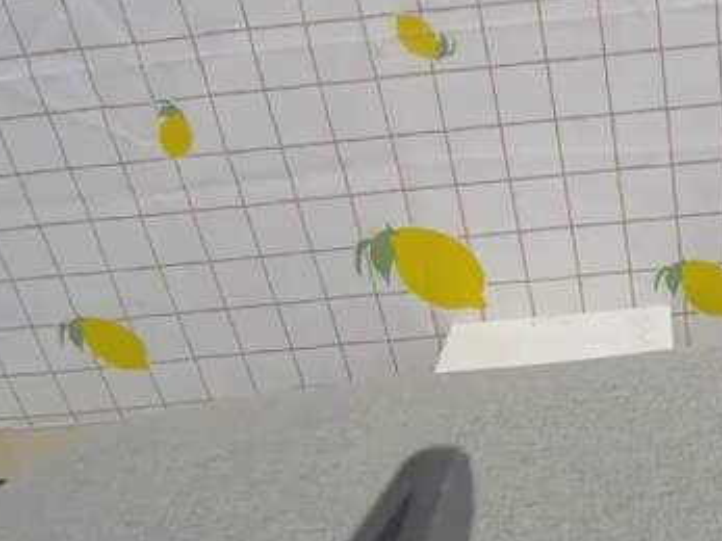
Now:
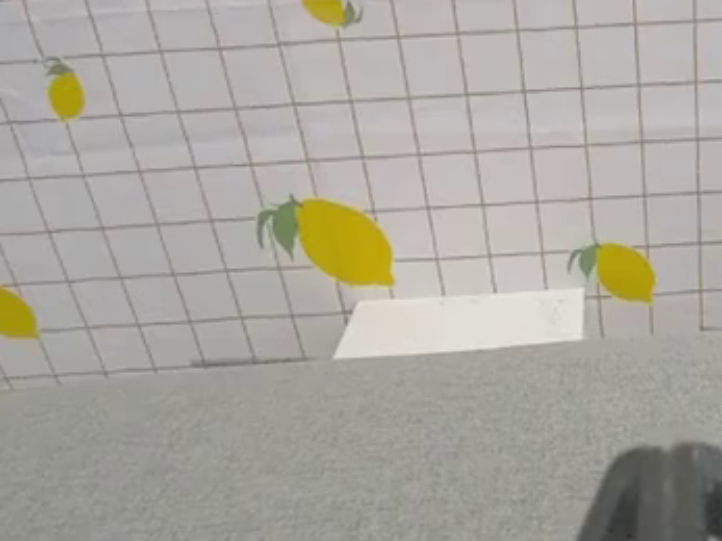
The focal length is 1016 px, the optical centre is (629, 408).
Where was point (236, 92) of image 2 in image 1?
[334, 126]
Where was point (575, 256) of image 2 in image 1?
[662, 274]
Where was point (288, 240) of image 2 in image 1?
[385, 267]
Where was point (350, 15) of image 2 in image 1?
[444, 47]
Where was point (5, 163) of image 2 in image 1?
[116, 202]
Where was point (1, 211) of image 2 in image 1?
[112, 247]
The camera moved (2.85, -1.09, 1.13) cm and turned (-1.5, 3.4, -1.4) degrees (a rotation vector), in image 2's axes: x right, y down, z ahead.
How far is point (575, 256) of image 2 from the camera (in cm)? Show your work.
Same point in image 1: (662, 274)
Lens distortion: small
With the camera's turn undone = (662, 274) rotated by (1.5, -3.4, 1.4) degrees = (605, 247)
Disparity in x = 605 − 575 = 30 px
Pixels from centre = 605 − 629 = -24 px
Depth = (focal length × move right − pixels from centre × move ahead) / disparity = (1016 × 2.85 − (-24) × 1.13) / 30 = (2895.6 − (-27.12)) / 30 = 2922.72 / 30 = 97.4 cm
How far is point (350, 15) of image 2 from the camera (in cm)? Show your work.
Same point in image 1: (444, 47)
Lens distortion: small
With the camera's turn undone = (444, 47) rotated by (1.5, -3.4, 1.4) degrees = (388, 7)
Disparity in x = 388 − 350 = 38 px
Pixels from centre = 388 − 629 = -241 px
Depth = (focal length × move right − pixels from centre × move ahead) / disparity = (1016 × 2.85 − (-241) × 1.13) / 38 = (2895.6 − (-272.33)) / 38 = 3167.93 / 38 = 83.4 cm
